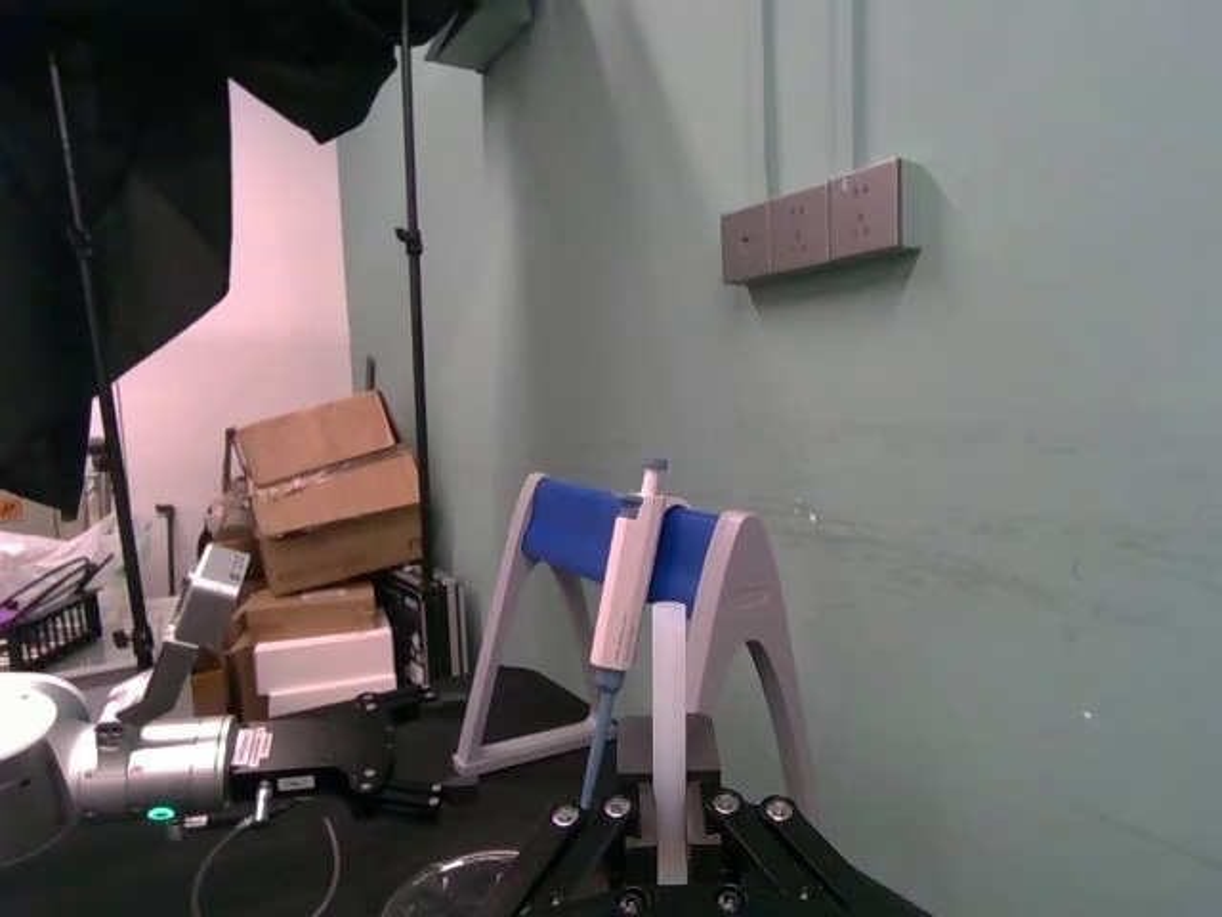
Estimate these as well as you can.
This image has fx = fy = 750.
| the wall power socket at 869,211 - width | 91 mm. |
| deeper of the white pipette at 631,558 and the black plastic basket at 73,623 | The black plastic basket. |
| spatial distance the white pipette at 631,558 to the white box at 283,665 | 1458 mm. |
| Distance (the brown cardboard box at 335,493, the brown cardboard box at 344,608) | 274 mm. |
